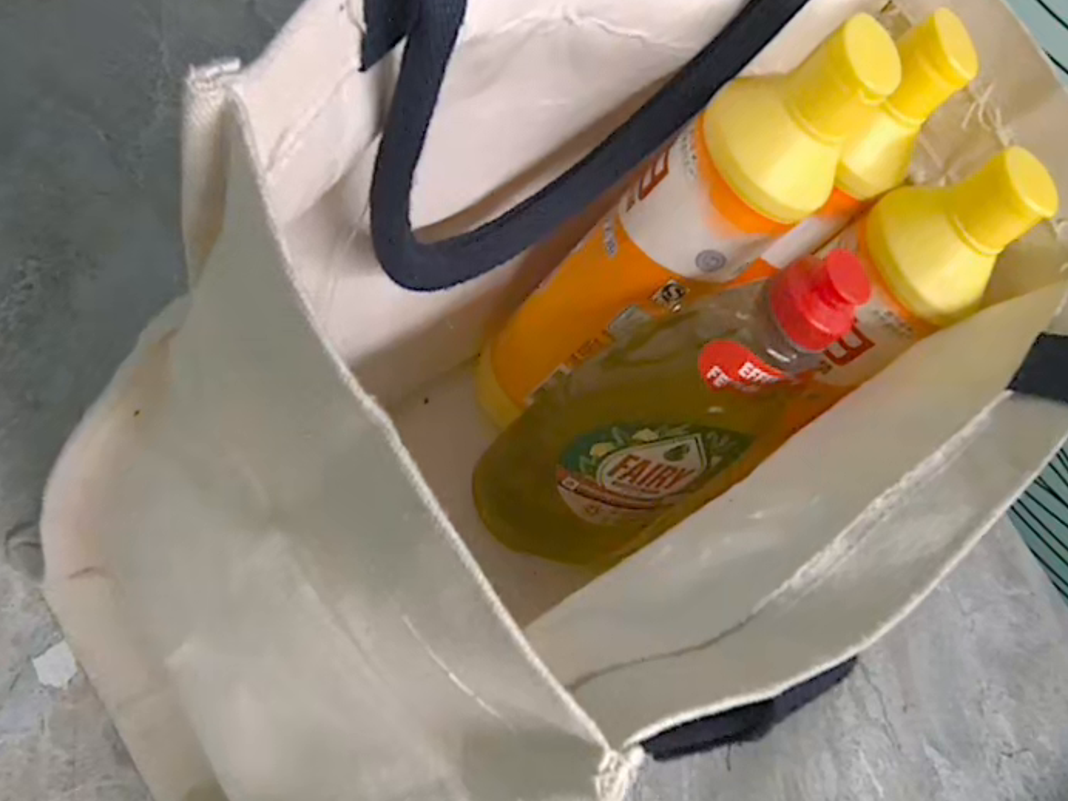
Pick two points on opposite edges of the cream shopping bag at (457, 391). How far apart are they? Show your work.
Real span ~ 41.2 cm
Edges: (64, 633), (1033, 38)
Span in the image = sqrt((1033 - 64)**2 + (633 - 38)**2) = 1137 px
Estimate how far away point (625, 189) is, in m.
0.421
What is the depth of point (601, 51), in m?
0.363
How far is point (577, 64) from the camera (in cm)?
36.4
